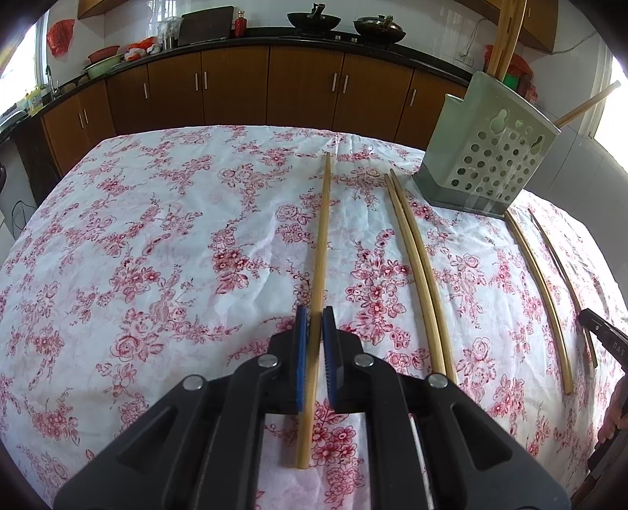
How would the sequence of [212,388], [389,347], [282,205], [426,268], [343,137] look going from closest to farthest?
[212,388]
[389,347]
[426,268]
[282,205]
[343,137]

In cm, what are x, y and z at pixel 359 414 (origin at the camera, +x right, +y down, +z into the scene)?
(2.3, 8.0, 10.0)

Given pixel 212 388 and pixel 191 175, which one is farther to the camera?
pixel 191 175

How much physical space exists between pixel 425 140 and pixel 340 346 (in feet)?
5.07

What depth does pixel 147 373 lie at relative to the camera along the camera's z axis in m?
0.10

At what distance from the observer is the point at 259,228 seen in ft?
0.56

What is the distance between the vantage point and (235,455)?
3.9 cm

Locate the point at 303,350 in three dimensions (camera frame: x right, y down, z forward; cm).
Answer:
(-0.3, 3.6, 8.6)

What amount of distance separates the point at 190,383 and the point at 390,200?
21.1 cm

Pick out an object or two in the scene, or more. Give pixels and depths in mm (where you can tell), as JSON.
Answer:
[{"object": "tall wooden utensils", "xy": [511, 36]}, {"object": "pale green perforated plastic holder", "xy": [490, 156], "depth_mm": 169}]

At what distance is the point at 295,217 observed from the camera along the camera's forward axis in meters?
0.18

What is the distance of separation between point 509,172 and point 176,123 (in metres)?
1.63

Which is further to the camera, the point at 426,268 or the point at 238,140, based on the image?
the point at 238,140

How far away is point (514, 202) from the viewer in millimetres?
278

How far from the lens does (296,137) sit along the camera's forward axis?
275 mm

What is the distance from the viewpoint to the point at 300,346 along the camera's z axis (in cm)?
8.6

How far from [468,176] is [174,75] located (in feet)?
5.01

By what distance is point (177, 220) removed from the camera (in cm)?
16.7
